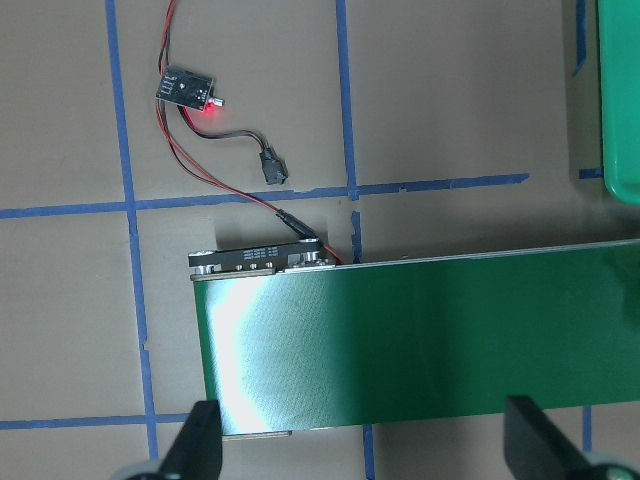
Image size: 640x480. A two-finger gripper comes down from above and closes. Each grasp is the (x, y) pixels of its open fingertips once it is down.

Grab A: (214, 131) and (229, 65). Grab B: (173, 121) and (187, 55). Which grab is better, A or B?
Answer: B

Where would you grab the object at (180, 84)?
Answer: [[185, 118], [198, 65]]

